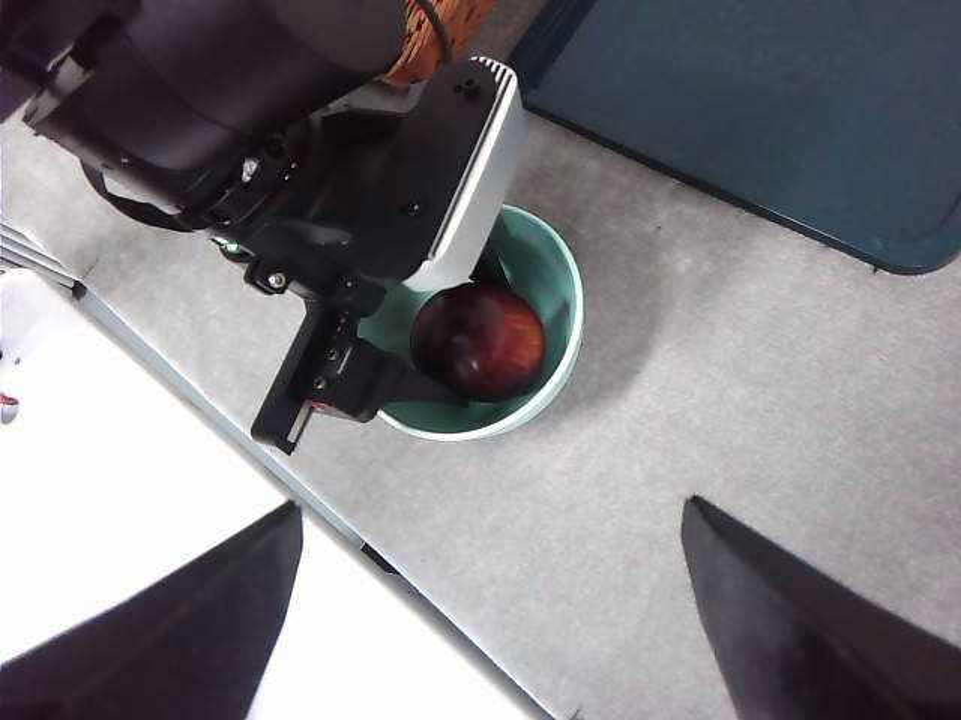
[request] the spot where the bowl at (x=557, y=284) is: what camera-relative move (left/right, up/down, forward/back) gets the plum at (x=482, y=341) there? In millimeters, please. Use signs: + is left and up and forward.
[reply] (-37, 29, 23)
[request] Given a 98 mm finger opening, is the plum too wide?
[reply] No.
